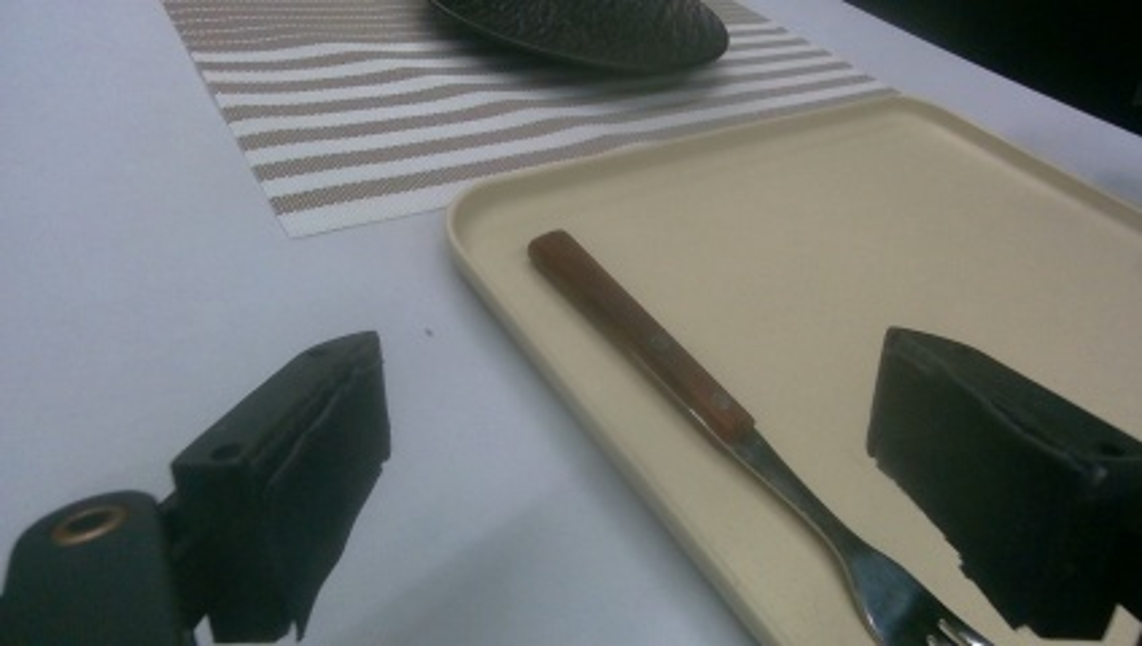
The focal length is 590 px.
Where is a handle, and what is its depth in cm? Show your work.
Location: (577, 275)
Edge pixels: (540, 238), (740, 438)
Span in the image = sqrt((740 - 540)^2 + (438 - 238)^2) = 283 px
Physical span ≈ 9.5 cm
Depth = focal length * physical span / span in the image = 590 * 9.5 / 283 = 19.8 cm
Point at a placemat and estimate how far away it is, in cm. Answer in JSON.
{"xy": [383, 109], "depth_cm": 27.4}
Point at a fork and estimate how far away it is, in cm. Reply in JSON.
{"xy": [906, 615], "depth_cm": 14.3}
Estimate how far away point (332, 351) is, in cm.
8.6
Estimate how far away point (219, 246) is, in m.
0.19
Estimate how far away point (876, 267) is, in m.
0.26
